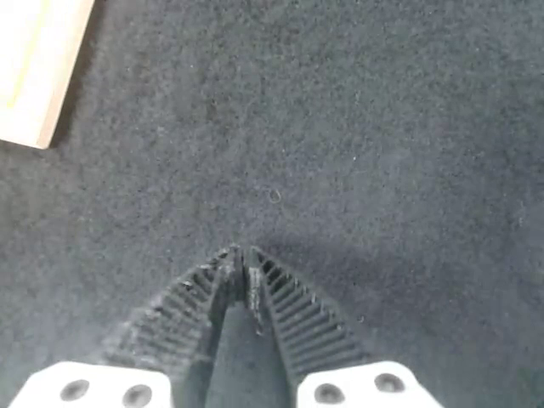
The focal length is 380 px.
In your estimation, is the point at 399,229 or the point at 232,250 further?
the point at 399,229

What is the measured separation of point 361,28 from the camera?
147 millimetres

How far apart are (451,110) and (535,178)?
41 mm

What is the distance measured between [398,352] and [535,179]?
83 mm

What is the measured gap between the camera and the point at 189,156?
0.476 ft

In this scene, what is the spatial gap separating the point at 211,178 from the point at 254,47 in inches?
2.06

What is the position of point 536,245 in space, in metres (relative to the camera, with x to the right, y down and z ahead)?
(0.100, 0.018, 0.144)

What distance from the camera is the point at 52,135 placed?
14.4 centimetres

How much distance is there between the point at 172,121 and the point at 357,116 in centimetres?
7.0

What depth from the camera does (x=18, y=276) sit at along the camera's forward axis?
0.468 ft

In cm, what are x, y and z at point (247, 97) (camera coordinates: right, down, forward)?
(-0.7, -3.8, 14.6)

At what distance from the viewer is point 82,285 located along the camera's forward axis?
143 mm

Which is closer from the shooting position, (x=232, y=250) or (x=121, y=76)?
(x=232, y=250)

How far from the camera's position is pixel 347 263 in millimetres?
143

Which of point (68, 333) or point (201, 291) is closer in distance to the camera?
point (201, 291)

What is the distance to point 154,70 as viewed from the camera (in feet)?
0.479

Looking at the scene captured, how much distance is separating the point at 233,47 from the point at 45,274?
110mm

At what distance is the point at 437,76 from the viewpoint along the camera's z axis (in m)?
0.147

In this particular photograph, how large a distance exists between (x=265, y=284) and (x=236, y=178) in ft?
0.165

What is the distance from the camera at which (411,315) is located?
14.3cm

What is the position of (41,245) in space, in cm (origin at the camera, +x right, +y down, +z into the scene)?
(-8.3, 1.7, 14.3)
